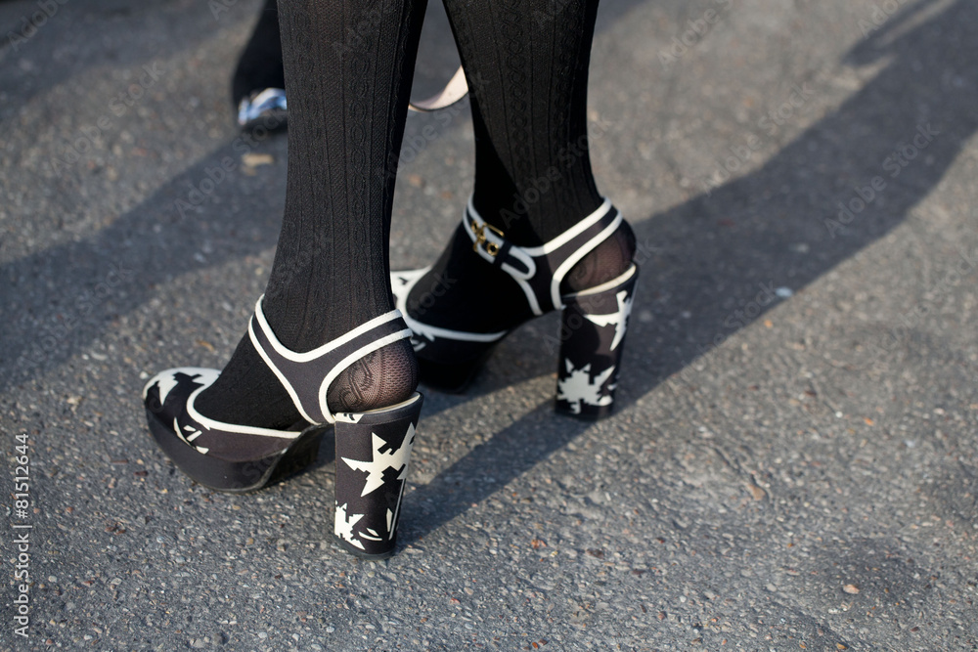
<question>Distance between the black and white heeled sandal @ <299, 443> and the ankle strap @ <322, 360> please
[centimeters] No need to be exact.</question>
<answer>~12 cm</answer>
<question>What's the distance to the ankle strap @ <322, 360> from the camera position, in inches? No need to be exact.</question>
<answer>Its depth is about 38 in.</answer>
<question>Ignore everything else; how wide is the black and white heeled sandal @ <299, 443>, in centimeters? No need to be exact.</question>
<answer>Probably around 10 cm.</answer>
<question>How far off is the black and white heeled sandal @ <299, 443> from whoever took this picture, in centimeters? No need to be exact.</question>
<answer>Roughly 105 cm.</answer>
